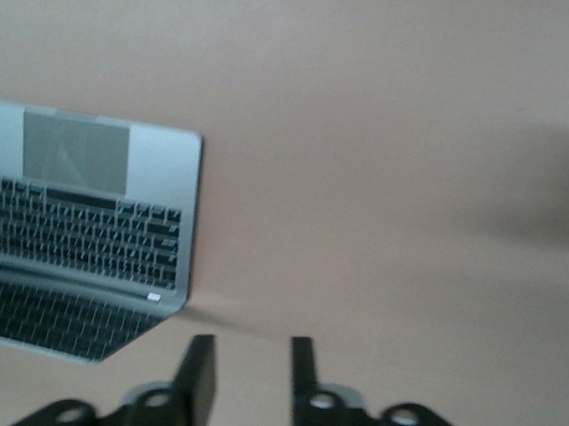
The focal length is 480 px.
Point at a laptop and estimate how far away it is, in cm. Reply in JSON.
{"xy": [78, 226], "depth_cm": 58.1}
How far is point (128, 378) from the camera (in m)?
0.62
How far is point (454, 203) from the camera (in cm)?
50.4
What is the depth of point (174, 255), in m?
0.57
